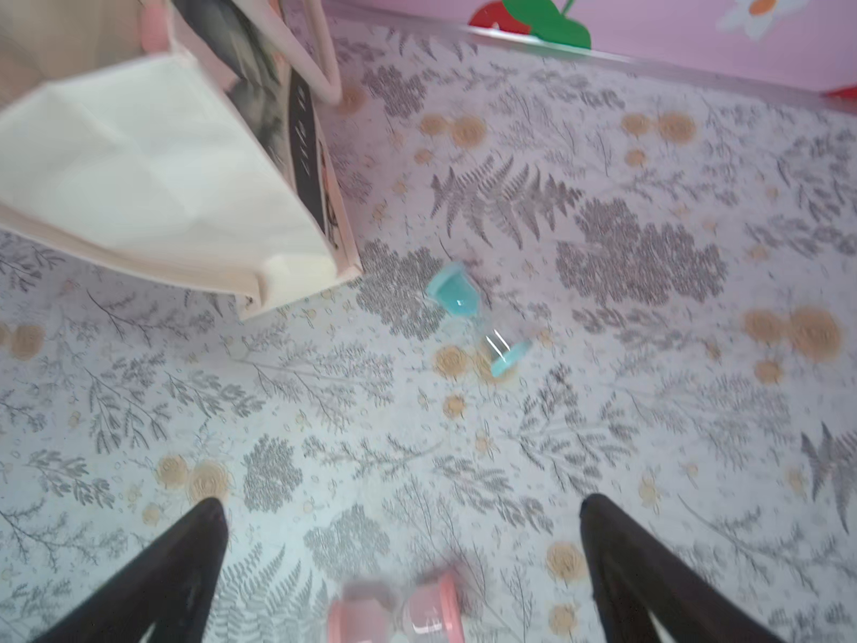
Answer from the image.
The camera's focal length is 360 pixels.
Estimate the straight-line distance from the gripper tips to the canvas bag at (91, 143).
A. 0.193 m B. 0.107 m
Answer: A. 0.193 m
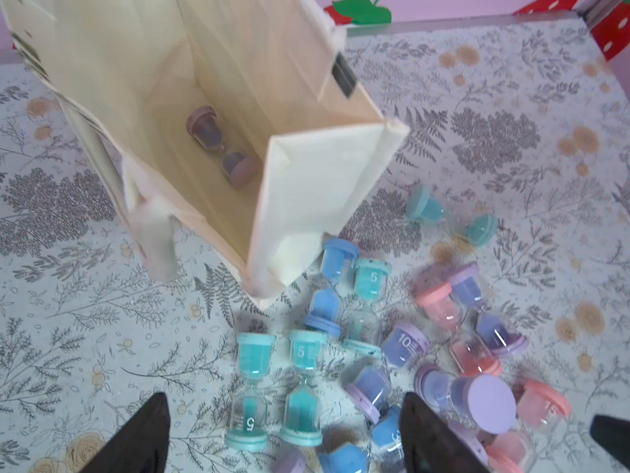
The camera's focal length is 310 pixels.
Estimate the straight-line distance from the gripper tips to the canvas bag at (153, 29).
A. 0.346 m B. 0.183 m
Answer: A. 0.346 m
